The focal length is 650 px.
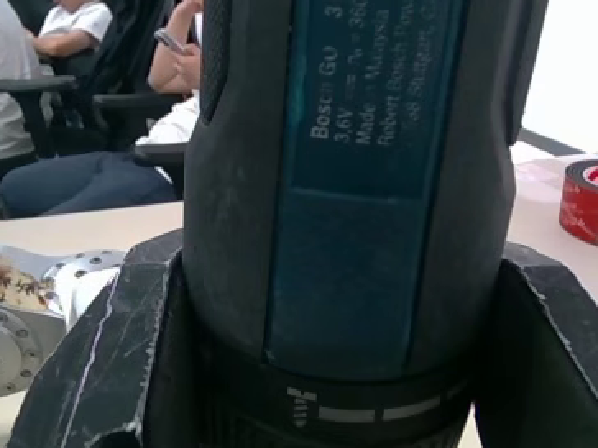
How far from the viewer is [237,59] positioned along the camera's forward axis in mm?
60

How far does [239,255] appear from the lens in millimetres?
66

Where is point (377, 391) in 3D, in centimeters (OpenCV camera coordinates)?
(0.8, 1.8, 7.0)

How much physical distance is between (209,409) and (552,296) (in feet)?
0.137

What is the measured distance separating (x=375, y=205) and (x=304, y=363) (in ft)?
0.062

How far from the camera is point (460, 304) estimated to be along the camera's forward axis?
0.229ft

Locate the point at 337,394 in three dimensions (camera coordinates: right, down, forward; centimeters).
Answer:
(0.4, 1.8, 7.0)

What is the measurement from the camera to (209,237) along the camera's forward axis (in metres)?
0.068

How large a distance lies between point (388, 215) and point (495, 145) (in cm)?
1.3

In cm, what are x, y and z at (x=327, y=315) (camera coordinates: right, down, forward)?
(0.3, 0.9, 6.6)

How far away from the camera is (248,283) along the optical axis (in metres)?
0.067

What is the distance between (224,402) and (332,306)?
2.1 centimetres

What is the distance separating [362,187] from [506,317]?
0.027 m

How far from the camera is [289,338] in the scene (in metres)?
0.068

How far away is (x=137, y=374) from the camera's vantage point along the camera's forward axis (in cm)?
6.0

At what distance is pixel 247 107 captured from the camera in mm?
61

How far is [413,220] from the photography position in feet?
0.205
